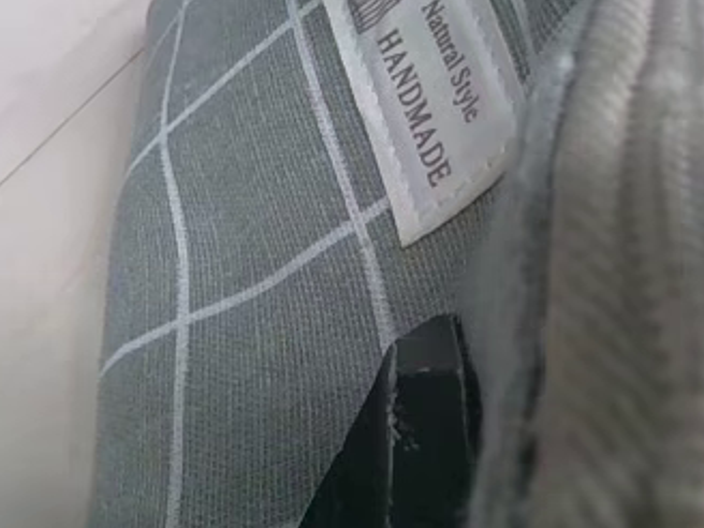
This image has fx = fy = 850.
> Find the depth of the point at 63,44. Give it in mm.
235 mm.
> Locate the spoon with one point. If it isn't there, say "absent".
absent
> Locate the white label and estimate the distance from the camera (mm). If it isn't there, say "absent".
419,54, 120 mm
